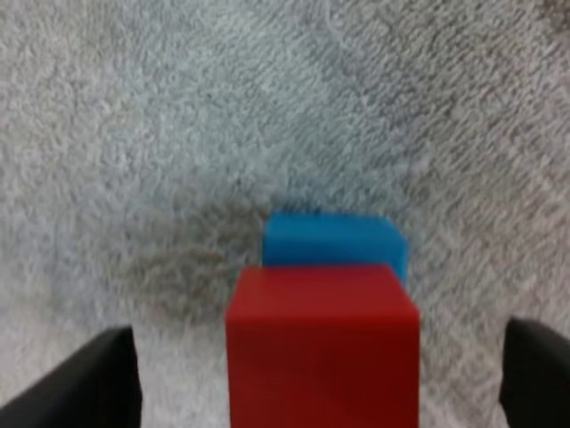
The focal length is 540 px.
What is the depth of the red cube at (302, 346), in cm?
12.1
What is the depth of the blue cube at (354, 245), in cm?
15.9
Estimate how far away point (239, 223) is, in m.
0.184
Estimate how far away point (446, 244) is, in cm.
18.6
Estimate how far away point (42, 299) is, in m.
0.189
